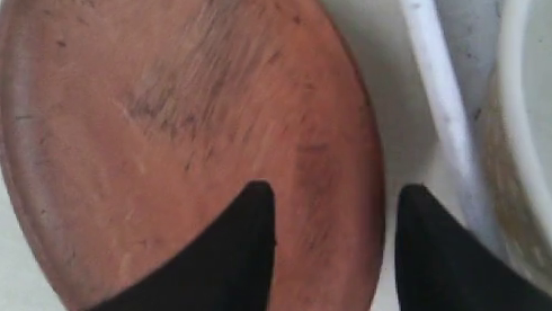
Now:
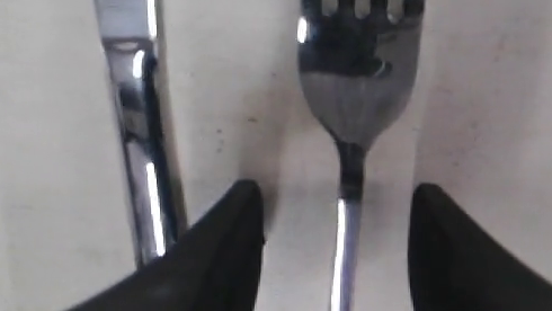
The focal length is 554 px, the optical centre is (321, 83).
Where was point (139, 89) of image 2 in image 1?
out of view
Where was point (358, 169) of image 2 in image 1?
out of view
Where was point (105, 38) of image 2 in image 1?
out of view
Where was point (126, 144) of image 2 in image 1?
out of view
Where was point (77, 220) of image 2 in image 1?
out of view
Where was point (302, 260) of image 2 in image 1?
out of view
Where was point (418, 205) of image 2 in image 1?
on the gripper
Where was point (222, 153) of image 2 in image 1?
out of view
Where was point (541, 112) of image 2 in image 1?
out of view
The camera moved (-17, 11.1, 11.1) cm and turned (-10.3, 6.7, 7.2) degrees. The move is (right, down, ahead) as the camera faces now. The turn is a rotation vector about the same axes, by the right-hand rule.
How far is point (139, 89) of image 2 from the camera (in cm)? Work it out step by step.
Match in image 1: out of view, so can't triangulate
Estimated depth ≈ 11.9 cm
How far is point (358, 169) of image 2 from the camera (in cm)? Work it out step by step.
Match in image 1: out of view, so can't triangulate
Estimated depth ≈ 12.3 cm
